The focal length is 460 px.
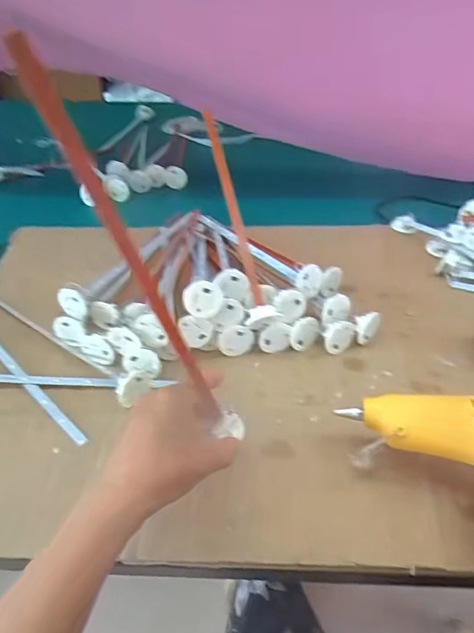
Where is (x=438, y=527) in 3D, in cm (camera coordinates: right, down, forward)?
(16.0, 16.8, 36.5)

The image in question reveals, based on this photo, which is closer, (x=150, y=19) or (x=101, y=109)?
(x=150, y=19)

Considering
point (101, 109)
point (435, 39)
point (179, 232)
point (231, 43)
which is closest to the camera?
point (179, 232)

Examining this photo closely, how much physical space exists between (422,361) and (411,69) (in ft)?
2.176

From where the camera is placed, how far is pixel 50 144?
3.586ft

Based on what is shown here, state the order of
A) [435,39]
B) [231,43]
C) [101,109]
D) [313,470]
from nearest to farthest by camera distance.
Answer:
[313,470], [435,39], [231,43], [101,109]

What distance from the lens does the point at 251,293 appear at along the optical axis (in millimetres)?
510

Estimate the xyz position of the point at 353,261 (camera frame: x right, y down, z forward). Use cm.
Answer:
(16.5, -7.7, 66.6)

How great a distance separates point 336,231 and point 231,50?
0.582 meters

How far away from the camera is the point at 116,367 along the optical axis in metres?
0.507

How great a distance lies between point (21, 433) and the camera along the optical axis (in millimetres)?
447

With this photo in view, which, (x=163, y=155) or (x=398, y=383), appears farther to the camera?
(x=163, y=155)

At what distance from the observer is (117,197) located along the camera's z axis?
0.840 m

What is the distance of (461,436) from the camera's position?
0.363 m

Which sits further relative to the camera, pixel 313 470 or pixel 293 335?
pixel 293 335

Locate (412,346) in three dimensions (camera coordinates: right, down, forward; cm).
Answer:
(20.3, 3.6, 54.1)

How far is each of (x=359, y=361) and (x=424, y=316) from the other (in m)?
0.128

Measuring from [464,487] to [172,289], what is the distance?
394mm

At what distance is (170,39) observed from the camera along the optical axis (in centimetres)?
102.1

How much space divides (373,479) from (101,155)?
0.862m

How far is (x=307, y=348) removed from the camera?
20.85 inches

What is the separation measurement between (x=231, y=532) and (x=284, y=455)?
0.285 feet

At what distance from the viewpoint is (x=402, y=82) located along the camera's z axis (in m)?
0.945
